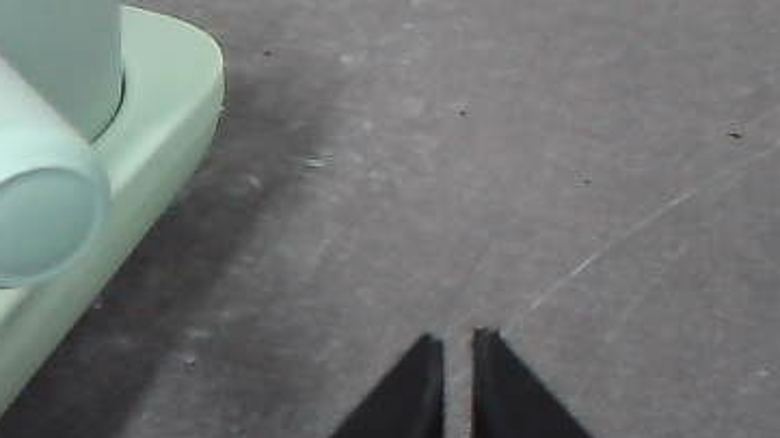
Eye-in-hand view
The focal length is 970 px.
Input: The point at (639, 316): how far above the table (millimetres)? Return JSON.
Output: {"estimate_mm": 0}
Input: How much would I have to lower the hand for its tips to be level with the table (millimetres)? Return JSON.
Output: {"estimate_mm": 131}
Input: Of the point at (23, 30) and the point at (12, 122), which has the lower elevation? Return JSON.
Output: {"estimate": "point at (23, 30)"}
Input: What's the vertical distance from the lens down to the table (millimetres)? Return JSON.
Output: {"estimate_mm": 219}
